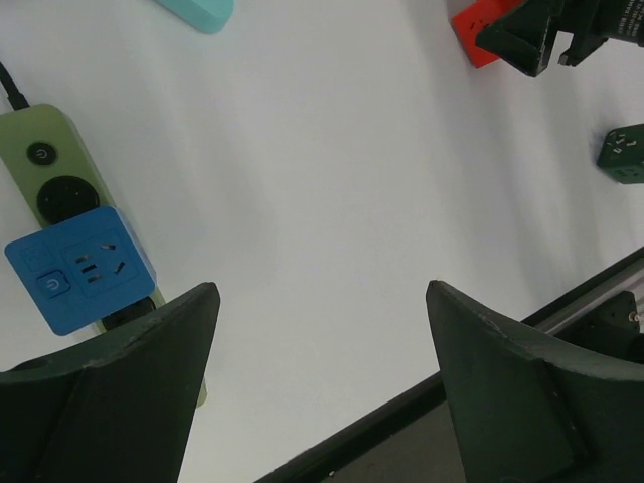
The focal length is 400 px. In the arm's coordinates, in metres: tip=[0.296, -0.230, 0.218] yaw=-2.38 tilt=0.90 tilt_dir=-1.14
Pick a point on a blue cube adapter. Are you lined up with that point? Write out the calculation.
Blue cube adapter: at (78, 270)
Where the gripper would land if lowered straight down: (234, 246)
Gap right in the image ~ -0.101 m
Gap up in the image ~ -0.005 m
Image right, in the arm's axes = (cos(yaw), sin(yaw)) = (cos(-2.38), sin(-2.38)) = (-0.724, -0.690)
Image up, in the arm's axes = (-sin(yaw), cos(yaw)) = (0.690, -0.724)
Move = gap right * image right + gap up * image up = -0.101 * (-0.724, -0.690) + (-0.005) * (0.690, -0.724) = (0.070, 0.073) m
Goal = tip + move = (0.296, -0.230) + (0.070, 0.073) = (0.366, -0.157) m
Distance to move = sqrt(0.070**2 + 0.073**2) = 0.101 m
Lined up (within 0.02 m)? 0.101 >= 0.02, so no
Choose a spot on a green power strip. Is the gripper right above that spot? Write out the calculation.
Green power strip: at (49, 150)
Where the gripper would land if lowered straight down: (234, 246)
Gap right in the image ~ -0.125 m
Gap up in the image ~ 0.070 m
Image right, in the arm's axes = (cos(yaw), sin(yaw)) = (cos(-2.38), sin(-2.38)) = (-0.724, -0.690)
Image up, in the arm's axes = (-sin(yaw), cos(yaw)) = (0.690, -0.724)
Move = gap right * image right + gap up * image up = -0.125 * (-0.724, -0.690) + 0.070 * (0.690, -0.724) = (0.139, 0.036) m
Goal = tip + move = (0.296, -0.230) + (0.139, 0.036) = (0.435, -0.194) m
Distance to move = sqrt(0.139**2 + 0.036**2) = 0.144 m
Lined up (within 0.02 m)? 0.144 >= 0.02, so no
